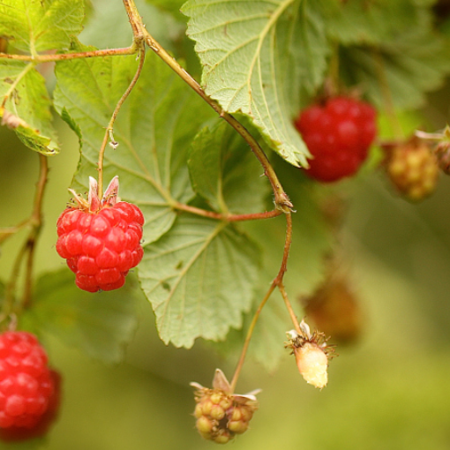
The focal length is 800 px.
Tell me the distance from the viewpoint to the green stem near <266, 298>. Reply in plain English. Somewhere near 14.5 centimetres.
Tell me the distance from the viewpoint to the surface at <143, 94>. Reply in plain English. Somewhere near 15.2 centimetres.
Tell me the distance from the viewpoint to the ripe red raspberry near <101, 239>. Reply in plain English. Somewhere near 12.9 centimetres.
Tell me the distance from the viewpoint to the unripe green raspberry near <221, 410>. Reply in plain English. Somewhere near 14.0 centimetres.
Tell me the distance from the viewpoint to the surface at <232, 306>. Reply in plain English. Somewhere near 15.5 centimetres.
